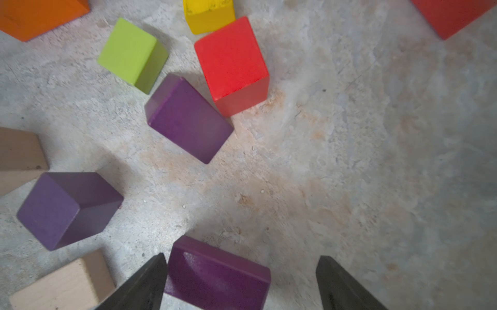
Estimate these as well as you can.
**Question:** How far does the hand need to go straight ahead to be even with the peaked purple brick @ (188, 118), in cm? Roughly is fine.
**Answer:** Around 3 cm to go.

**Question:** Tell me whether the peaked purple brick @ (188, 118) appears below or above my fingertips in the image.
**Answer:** In the image, the peaked purple brick @ (188, 118) is above the fingertips.

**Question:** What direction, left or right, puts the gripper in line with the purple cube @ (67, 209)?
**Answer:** That's left.

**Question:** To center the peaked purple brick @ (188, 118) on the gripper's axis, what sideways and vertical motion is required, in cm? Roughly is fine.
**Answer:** To line the gripper up with the peaked purple brick @ (188, 118) in its own frame, it should move 3 cm to the left and 6 cm up.

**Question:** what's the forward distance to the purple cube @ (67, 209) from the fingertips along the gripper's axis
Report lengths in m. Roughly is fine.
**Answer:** 0.01 m ahead.

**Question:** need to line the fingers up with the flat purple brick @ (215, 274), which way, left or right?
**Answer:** left

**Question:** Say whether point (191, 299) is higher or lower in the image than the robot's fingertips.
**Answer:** In the image, point (191, 299) appears lower than the robot's fingertips.

